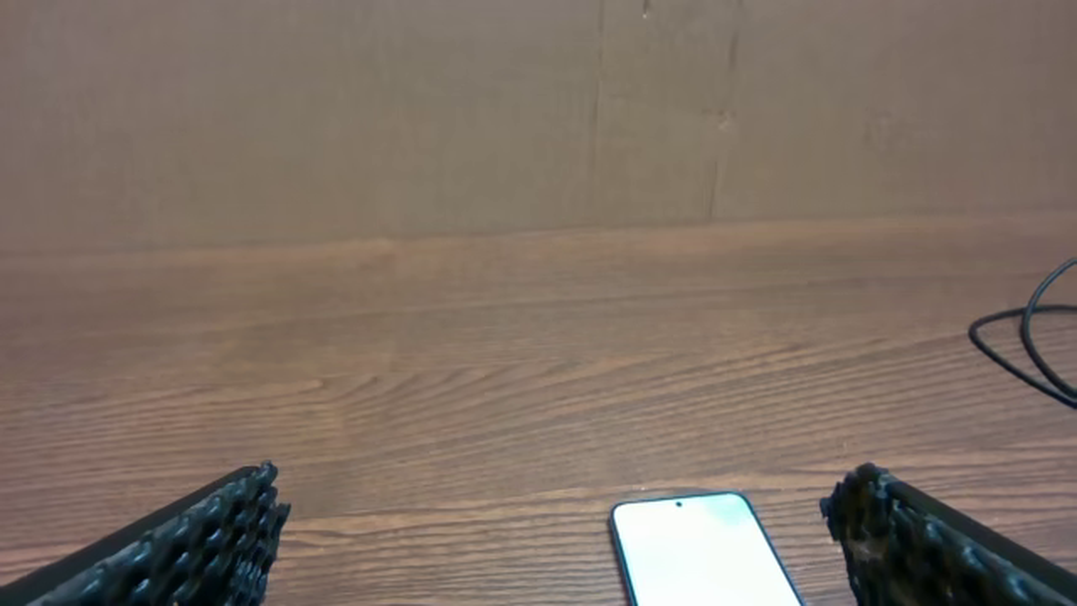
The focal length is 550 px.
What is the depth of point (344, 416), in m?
0.357
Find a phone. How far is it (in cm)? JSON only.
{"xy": [697, 554], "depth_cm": 26.8}
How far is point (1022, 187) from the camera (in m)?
0.687
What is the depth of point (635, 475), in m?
0.315
